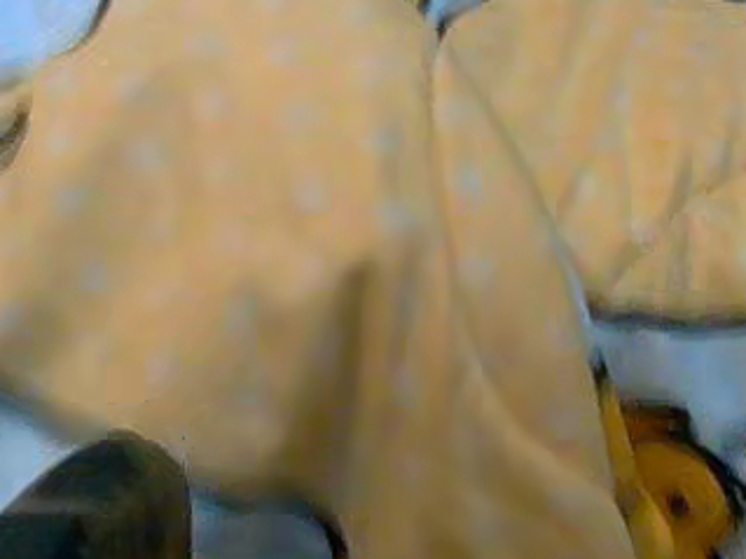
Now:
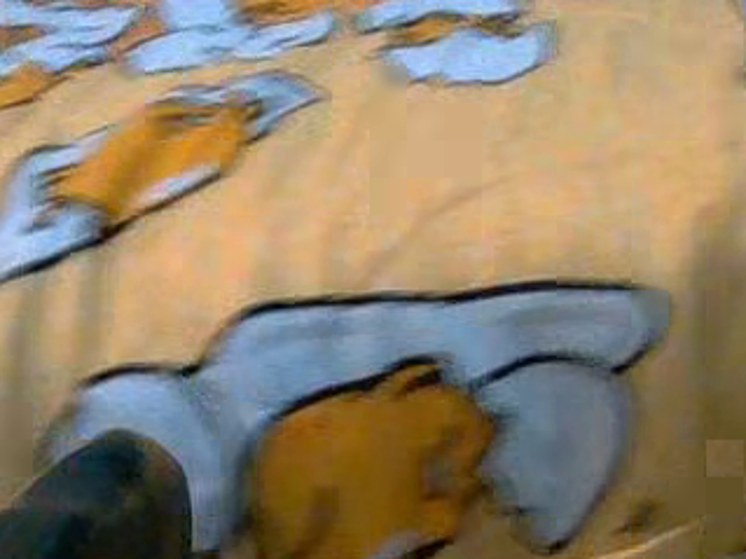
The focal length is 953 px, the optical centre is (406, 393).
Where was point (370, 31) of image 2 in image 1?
out of view
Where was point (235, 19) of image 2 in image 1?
out of view
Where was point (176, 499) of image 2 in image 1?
on the gripper
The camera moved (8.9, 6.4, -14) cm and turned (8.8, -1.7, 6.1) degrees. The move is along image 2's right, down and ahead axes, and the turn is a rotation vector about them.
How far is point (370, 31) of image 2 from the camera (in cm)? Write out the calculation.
Same point in image 1: out of view, so can't triangulate
Estimated depth ≈ 69.2 cm
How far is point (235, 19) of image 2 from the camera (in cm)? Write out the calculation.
Same point in image 1: out of view, so can't triangulate
Estimated depth ≈ 78.2 cm
